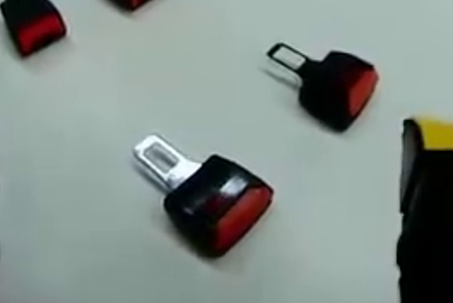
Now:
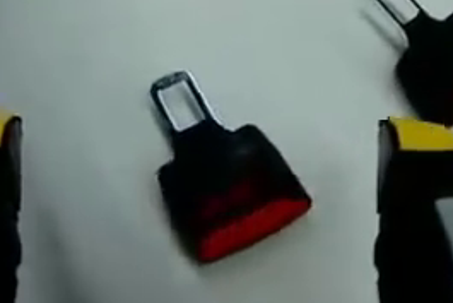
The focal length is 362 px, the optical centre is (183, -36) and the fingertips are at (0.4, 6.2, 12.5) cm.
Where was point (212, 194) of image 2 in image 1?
[208, 198]
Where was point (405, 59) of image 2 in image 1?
[303, 93]
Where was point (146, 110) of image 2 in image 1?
[133, 171]
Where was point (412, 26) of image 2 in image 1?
[302, 70]
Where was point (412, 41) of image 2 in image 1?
[305, 80]
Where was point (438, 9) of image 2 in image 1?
[318, 54]
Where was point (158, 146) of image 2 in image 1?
[151, 194]
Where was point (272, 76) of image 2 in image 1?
[214, 124]
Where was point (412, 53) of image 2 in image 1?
[307, 88]
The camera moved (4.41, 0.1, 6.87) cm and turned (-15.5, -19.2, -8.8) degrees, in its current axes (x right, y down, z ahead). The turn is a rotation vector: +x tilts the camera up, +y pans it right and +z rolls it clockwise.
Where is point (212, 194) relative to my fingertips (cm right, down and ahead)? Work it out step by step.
Same point in image 1: (208, 198)
Lens distortion: too large to triangulate
Estimated depth ≈ 11.1 cm
Right of the camera ≈ 1.0 cm
Down from the camera ≈ 8.3 cm
Offset = (right, down, depth) − fingertips = (1.0, 8.3, 11.1) − (0.4, 6.2, 12.5) = (0.6, 2.1, -1.4) cm
Between the fingers? no
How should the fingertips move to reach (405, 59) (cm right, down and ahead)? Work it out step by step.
Same point in image 1: (303, 93)
Lens distortion: too large to triangulate
Estimated depth ≈ 14.3 cm
Right of the camera ≈ 10.5 cm
Down from the camera ≈ 4.4 cm
Offset = (right, down, depth) − fingertips = (10.5, 4.4, 14.3) − (0.4, 6.2, 12.5) = (10.1, -1.8, 1.8) cm
Between the fingers? no
